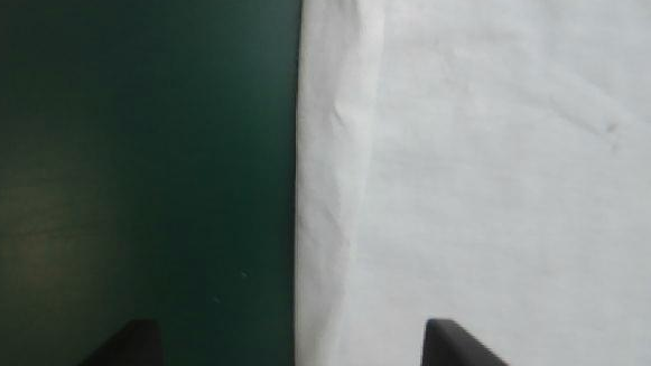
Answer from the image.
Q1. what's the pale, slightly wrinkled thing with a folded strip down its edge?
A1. It's a piece of white cloth with a folded, hem-like edge.

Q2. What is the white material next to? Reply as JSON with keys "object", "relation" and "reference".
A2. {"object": "white cloth", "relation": "next to", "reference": "dark green surface"}

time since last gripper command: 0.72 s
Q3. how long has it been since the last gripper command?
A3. 0.72 s

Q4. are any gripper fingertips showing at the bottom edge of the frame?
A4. Yes, two dark tips.

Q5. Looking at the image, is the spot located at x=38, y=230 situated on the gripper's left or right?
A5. Looks like left.

